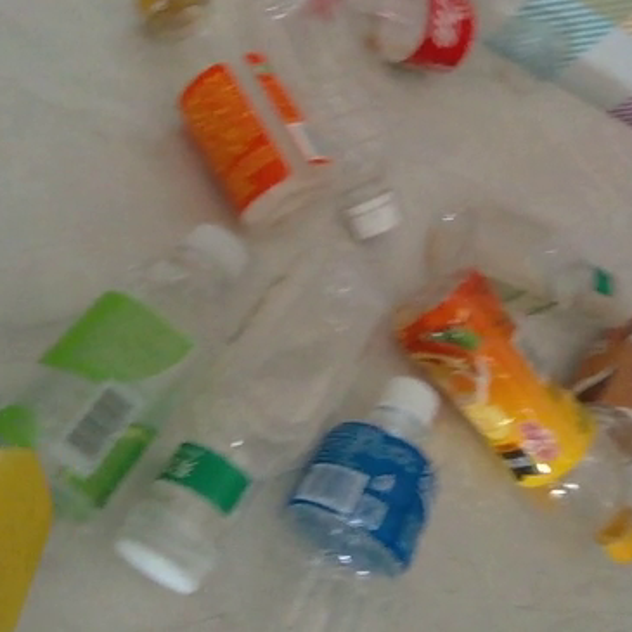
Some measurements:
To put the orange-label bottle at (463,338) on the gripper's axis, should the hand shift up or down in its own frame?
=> down
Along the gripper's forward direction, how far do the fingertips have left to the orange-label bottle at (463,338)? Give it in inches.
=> 9.7 inches
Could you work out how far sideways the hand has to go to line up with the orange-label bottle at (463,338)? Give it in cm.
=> 4.6 centimetres right
